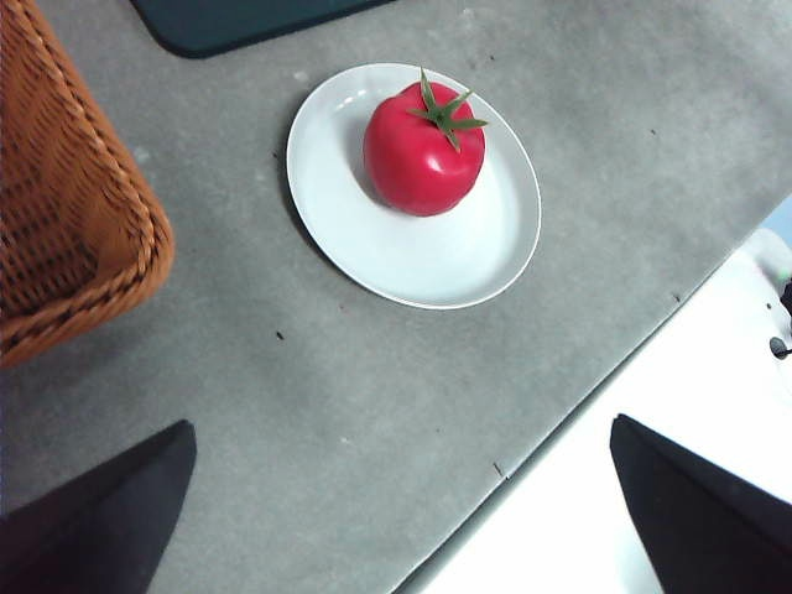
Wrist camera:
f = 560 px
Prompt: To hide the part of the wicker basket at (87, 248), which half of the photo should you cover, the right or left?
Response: left

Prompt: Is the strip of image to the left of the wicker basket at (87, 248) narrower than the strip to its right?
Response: yes

